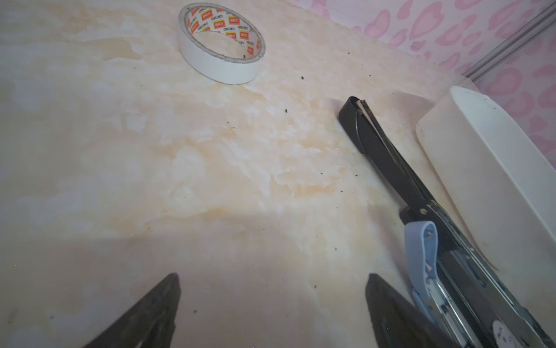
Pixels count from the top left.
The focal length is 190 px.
### I need the distance from the fingertips to the long black stapler seen at [378, 151]. (in cm)
Roughly 19 cm.

### I need the distance from the fingertips to the blue stapler seen at [419, 250]. (in cm)
Roughly 14 cm.

### I need the distance from the fingertips to the tape roll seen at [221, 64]. (in cm)
Roughly 18 cm.

